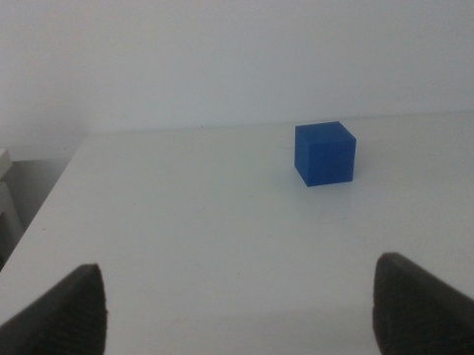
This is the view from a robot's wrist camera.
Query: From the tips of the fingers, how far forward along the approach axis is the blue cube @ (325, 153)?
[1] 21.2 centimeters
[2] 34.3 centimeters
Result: 2
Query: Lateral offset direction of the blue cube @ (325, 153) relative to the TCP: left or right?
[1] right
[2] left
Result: 1
